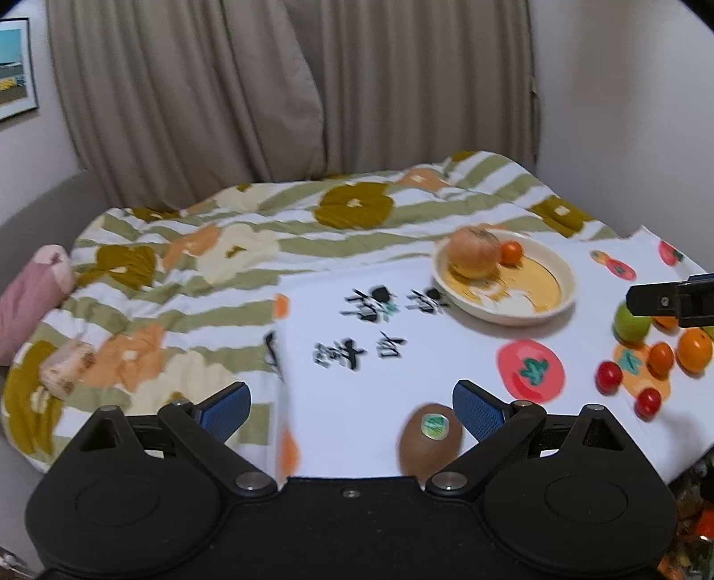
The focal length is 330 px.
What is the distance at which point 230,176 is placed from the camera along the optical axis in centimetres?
126.8

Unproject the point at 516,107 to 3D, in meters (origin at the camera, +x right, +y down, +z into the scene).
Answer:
(0.765, -0.934, 1.191)

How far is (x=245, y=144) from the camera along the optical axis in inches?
47.52

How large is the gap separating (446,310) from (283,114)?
1.058 meters

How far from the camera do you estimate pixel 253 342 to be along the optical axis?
65.9 cm

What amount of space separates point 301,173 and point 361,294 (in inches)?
38.94

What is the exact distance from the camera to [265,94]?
1.024 metres

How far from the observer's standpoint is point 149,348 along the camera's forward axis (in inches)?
26.51

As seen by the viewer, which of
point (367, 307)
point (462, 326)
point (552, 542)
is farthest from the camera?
point (367, 307)

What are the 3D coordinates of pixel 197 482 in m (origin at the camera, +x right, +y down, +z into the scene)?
(-0.031, 0.035, 0.056)

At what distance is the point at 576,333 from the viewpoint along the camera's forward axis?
324 millimetres

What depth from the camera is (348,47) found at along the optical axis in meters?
1.021

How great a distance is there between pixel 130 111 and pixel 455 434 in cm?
159.4

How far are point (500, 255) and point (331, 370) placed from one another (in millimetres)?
279

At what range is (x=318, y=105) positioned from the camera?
103.9cm

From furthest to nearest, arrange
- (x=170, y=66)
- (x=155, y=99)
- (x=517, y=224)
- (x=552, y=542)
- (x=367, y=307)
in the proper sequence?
1. (x=155, y=99)
2. (x=170, y=66)
3. (x=517, y=224)
4. (x=367, y=307)
5. (x=552, y=542)

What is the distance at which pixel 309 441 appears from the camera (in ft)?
0.896

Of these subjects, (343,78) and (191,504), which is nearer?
(191,504)

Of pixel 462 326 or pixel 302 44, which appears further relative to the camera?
pixel 302 44

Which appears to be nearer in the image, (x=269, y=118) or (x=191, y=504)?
(x=191, y=504)

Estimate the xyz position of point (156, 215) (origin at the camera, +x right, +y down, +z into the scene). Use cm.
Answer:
(-85.0, -41.1, 123.7)

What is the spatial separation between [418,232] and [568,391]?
689mm

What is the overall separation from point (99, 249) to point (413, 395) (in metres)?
1.131
